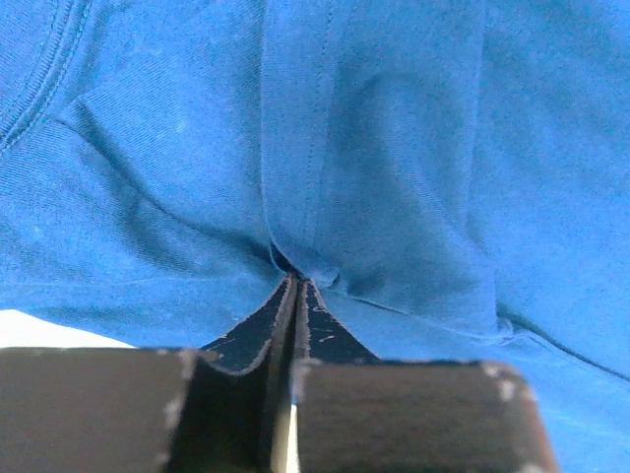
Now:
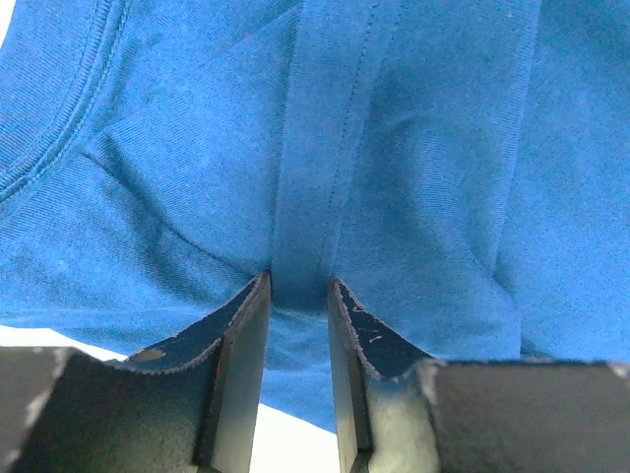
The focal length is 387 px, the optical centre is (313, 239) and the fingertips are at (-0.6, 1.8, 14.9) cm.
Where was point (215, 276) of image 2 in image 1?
[195, 246]
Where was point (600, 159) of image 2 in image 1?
[552, 115]
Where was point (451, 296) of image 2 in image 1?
[429, 254]
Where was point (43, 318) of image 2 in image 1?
[17, 297]
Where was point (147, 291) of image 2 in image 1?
[126, 260]
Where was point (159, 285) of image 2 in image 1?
[139, 253]
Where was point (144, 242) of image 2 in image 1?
[122, 210]
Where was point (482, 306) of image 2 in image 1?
[459, 263]
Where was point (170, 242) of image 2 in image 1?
[149, 213]
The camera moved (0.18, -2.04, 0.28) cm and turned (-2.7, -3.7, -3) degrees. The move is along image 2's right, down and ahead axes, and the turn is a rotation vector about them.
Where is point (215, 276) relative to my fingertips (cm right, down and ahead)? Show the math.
Same point in image 1: (195, 246)
Lens distortion: small
With the camera's turn undone = (195, 246) rotated by (2.7, 3.7, 3) degrees = (222, 222)
Parallax in y = 222 - 276 = -54 px
Pixels from centre = 222 - 239 = -17 px
Depth = (focal length * move down - pixels from centre * move ahead) / parallax = (387 * (-2.04) - (-17) * 0.28) / (-54) = (-789.48 - (-4.76)) / (-54) = -784.72 / (-54) = 14.5 cm
Right of the camera = (x - centre x) * depth / focal length = (215 - 313) * 14.5 / 387 = -3.7 cm
Down from the camera = (y - centre y) * depth / focal length = (276 - 239) * 14.5 / 387 = 1.4 cm
From the fingertips = (right, down, depth) - fingertips = (-3.7, 1.4, 14.5) - (-0.6, 1.8, 14.9) = (-3.1, -0.4, -0.4) cm
Is that point where the fingertips would close? maybe
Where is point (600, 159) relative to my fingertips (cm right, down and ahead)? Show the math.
Same point in image 1: (552, 115)
Lens distortion: small
With the camera's turn undone = (552, 115) rotated by (2.7, 3.7, 3) degrees = (599, 103)
Parallax in y = 103 - 159 = -56 px
Pixels from centre = 103 - 239 = -136 px
Depth = (focal length * move down - pixels from centre * move ahead) / parallax = (387 * (-2.04) - (-136) * 0.28) / (-56) = (-789.48 - (-38.08)) / (-56) = -751.4 / (-56) = 13.4 cm
Right of the camera: about 10.1 cm
Down from the camera: about -2.8 cm
From the fingertips = (right, down, depth) - fingertips = (10.1, -2.8, 13.4) - (-0.6, 1.8, 14.9) = (10.7, -4.6, -1.5) cm
Is that point where the fingertips would close? no
